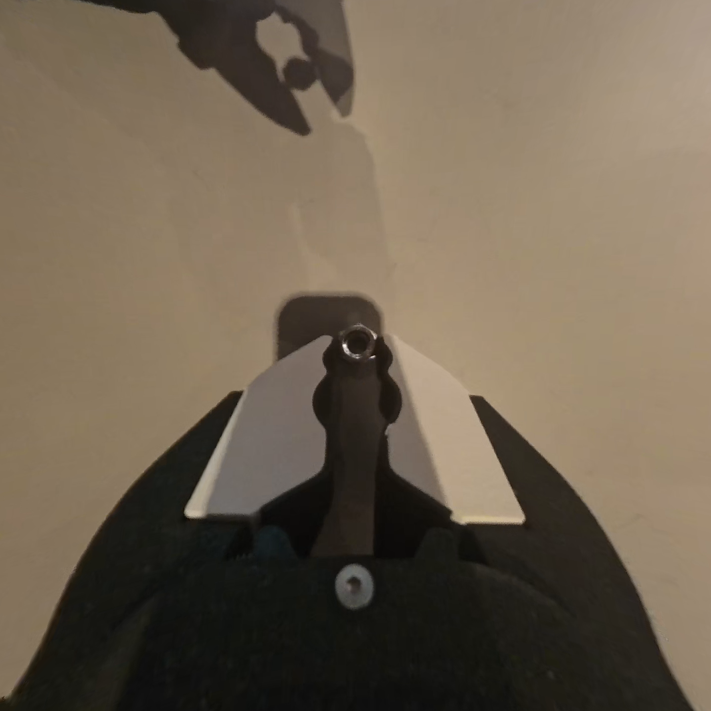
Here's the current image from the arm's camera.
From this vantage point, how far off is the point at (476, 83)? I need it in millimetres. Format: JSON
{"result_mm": 167}
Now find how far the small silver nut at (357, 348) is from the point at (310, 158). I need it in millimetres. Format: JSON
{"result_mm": 100}
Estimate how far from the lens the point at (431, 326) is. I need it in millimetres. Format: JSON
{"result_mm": 148}
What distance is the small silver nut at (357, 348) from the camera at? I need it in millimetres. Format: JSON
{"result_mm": 144}
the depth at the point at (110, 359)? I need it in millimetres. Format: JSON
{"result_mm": 152}
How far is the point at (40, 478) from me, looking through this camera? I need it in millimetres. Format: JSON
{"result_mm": 144}
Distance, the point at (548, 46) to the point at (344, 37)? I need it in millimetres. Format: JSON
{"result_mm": 105}
